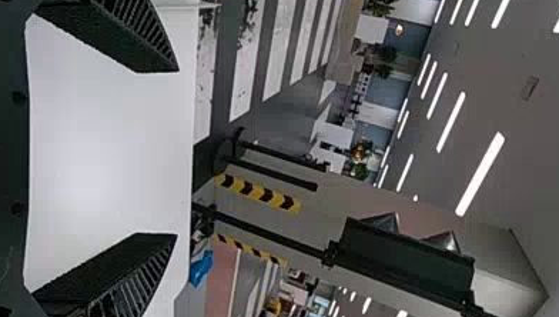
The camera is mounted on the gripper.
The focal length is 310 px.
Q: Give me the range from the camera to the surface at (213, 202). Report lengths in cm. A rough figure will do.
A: Approx. 289 cm.
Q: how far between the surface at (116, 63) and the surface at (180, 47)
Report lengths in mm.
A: Approx. 141 mm.
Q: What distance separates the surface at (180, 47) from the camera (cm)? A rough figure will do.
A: Approx. 55 cm.
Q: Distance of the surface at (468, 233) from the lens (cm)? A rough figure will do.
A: Approx. 269 cm.
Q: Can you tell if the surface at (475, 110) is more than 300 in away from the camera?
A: No.
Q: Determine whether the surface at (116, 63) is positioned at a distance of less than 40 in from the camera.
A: Yes.
